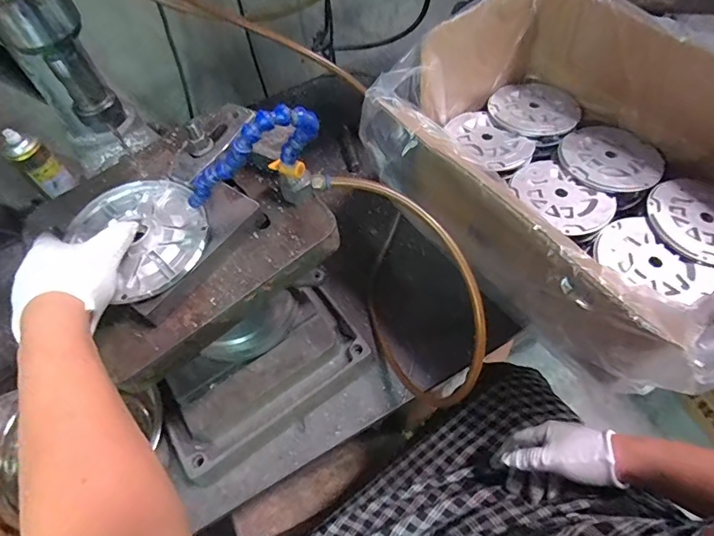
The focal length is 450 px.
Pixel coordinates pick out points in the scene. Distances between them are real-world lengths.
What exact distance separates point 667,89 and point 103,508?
0.74 meters

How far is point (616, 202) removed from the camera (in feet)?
2.02

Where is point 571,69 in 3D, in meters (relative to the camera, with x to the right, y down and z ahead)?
(0.331, -0.306, 0.694)

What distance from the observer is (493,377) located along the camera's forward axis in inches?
29.13

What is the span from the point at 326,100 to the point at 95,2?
1.657 ft

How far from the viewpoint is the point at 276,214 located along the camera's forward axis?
475 mm

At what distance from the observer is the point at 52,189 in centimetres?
83.3

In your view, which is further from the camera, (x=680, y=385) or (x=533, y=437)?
(x=533, y=437)

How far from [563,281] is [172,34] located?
3.296ft

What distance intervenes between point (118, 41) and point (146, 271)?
833 millimetres

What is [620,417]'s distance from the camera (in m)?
1.24

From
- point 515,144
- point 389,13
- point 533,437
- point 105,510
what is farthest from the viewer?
point 389,13

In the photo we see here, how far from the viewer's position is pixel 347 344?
0.69 m

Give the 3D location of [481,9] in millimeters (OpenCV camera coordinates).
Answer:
(166, -347, 603)

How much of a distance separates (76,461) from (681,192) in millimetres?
713

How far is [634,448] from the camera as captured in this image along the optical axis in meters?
0.47

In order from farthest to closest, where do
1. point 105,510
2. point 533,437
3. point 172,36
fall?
point 172,36, point 533,437, point 105,510

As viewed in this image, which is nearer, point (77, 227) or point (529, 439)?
point (77, 227)

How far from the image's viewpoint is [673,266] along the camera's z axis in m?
0.55

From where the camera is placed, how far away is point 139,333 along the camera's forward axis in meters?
0.42

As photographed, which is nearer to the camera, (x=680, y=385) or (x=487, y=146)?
(x=680, y=385)

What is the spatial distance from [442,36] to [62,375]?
57.2 centimetres

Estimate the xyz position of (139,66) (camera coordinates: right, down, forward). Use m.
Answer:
(-0.511, -0.474, 1.060)
